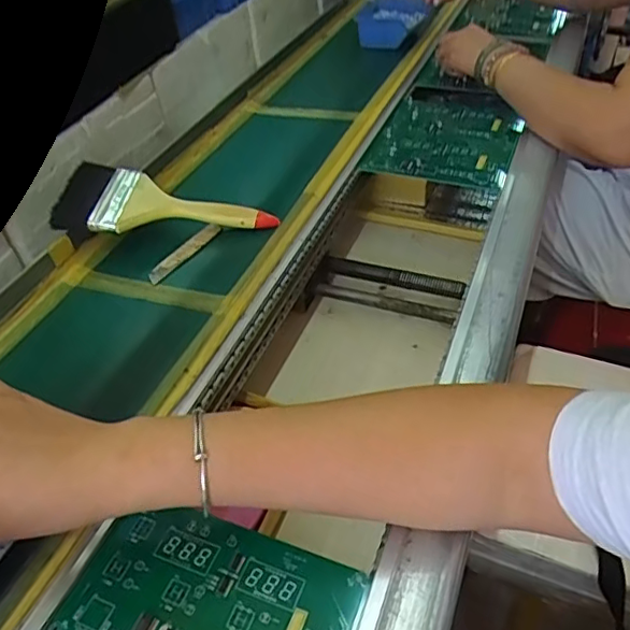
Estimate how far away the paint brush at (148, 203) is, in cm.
65.7
